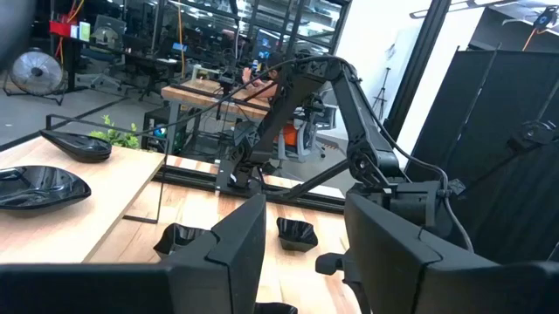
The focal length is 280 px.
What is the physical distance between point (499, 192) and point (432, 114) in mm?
1059

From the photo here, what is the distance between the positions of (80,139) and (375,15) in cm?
440.3

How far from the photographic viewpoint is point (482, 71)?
2.381 meters

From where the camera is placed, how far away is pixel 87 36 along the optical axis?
348.4 centimetres

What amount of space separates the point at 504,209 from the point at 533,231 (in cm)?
23.3

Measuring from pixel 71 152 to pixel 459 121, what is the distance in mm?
2825

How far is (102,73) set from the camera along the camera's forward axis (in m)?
4.032

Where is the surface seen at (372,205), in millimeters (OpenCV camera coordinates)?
(30, 15, 94)

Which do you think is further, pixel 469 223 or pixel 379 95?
pixel 379 95

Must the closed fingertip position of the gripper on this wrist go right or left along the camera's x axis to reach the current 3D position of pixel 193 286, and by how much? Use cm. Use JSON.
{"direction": "left", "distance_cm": 2.3}

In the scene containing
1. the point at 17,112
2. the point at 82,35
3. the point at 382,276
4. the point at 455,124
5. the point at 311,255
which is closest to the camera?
the point at 382,276

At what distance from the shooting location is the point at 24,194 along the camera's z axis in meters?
0.287

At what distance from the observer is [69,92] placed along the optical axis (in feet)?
12.348

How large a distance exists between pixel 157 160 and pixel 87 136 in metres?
0.111

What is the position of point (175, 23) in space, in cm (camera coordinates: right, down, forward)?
(-141.6, -184.1, 377.9)

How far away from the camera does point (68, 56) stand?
11.491ft

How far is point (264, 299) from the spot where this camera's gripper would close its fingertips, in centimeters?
40.9

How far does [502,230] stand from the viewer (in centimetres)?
201.5

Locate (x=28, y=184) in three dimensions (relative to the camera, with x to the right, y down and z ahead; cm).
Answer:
(-27.3, 2.7, 30.2)

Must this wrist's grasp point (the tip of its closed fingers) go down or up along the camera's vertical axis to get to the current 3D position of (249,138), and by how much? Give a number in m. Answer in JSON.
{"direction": "up", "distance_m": 0.072}

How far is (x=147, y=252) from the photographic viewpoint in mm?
492

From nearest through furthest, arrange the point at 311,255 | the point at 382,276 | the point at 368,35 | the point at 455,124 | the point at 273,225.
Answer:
the point at 382,276 < the point at 311,255 < the point at 273,225 < the point at 455,124 < the point at 368,35

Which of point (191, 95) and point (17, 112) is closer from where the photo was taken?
point (191, 95)

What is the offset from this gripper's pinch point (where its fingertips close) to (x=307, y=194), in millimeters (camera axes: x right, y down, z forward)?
(66, 82, 729)

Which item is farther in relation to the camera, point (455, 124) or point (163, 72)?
point (163, 72)

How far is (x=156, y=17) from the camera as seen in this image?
3651 millimetres

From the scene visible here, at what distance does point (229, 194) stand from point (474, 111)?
8.053 feet
